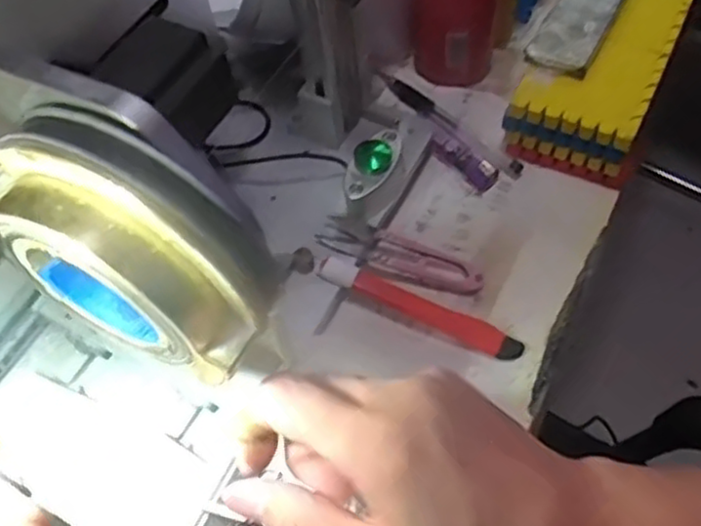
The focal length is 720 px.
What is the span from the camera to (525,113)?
44.9cm

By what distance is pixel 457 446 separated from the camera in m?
0.272

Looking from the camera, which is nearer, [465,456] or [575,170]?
[465,456]

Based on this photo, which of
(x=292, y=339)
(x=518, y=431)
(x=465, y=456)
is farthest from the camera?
(x=292, y=339)

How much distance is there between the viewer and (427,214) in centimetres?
46.5

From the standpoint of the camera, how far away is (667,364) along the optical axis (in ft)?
5.236

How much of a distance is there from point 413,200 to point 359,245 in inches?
2.35

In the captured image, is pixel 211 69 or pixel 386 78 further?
pixel 386 78

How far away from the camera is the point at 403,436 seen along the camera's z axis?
0.269 metres

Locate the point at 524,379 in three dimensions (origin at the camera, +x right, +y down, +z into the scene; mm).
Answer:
(99, 66, 401)

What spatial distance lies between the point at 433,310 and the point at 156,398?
0.159m

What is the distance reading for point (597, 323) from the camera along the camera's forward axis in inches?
64.28

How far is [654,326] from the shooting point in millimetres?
1561

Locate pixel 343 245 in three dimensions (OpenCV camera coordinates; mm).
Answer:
(-4, -11, 432)

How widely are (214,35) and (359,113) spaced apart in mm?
125

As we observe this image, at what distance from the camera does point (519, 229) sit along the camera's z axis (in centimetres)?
45.5

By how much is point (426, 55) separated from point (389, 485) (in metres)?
0.344

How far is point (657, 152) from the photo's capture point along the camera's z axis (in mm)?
1331

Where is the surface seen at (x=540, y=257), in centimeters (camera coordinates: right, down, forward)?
(11.9, -0.4, 44.0)

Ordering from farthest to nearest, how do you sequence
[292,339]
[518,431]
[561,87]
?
[561,87] > [292,339] > [518,431]

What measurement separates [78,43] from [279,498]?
0.919 feet

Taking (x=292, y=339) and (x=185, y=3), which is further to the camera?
(x=185, y=3)

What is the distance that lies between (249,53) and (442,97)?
14.3cm
